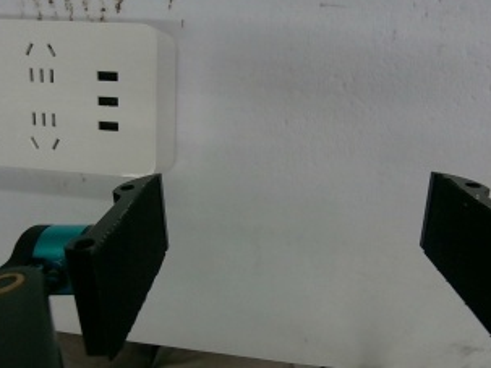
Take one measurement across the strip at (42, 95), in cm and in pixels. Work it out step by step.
Physical size ≈ 8.5 cm
Endpoints: (40, 169), (45, 22)
Size in pixels = √((45 − 40)² + (169 − 22)²) = 147 px
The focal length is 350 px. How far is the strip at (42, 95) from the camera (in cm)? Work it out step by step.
Depth = focal length × physical size / size in pixels = 350 × 8.5 / 147 = 20.2 cm
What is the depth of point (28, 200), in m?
0.248
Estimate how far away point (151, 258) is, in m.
0.094
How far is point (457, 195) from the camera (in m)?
0.092
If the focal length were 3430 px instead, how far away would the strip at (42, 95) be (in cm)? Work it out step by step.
Depth = focal length × physical size / size in pixels = 3430 × 8.5 / 147 = 198.3 cm
